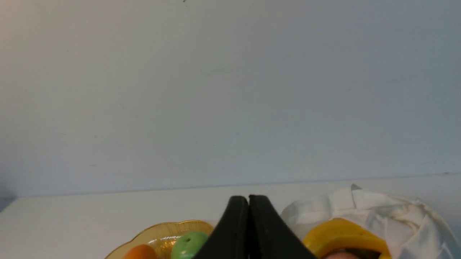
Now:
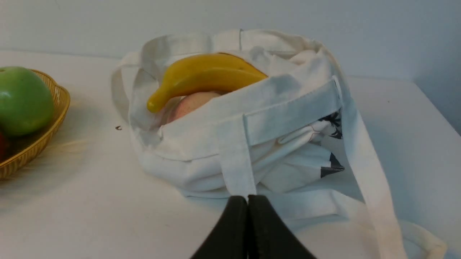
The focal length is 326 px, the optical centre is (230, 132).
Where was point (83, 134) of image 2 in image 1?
out of view
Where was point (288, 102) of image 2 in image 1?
out of view
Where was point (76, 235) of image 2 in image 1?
out of view
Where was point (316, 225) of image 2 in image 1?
out of view
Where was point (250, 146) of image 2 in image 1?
out of view
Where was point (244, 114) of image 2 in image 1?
out of view
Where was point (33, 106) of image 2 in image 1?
out of view
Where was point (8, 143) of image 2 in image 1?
out of view
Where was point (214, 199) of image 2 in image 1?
out of view
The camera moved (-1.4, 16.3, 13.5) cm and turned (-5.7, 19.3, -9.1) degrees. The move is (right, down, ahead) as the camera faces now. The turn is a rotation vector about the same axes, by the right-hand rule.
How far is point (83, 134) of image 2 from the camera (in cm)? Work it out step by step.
In image 1: out of view, so can't triangulate
Estimated depth ≈ 39.3 cm
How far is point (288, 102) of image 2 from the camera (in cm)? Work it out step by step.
In image 1: out of view, so can't triangulate
Estimated depth ≈ 25.6 cm
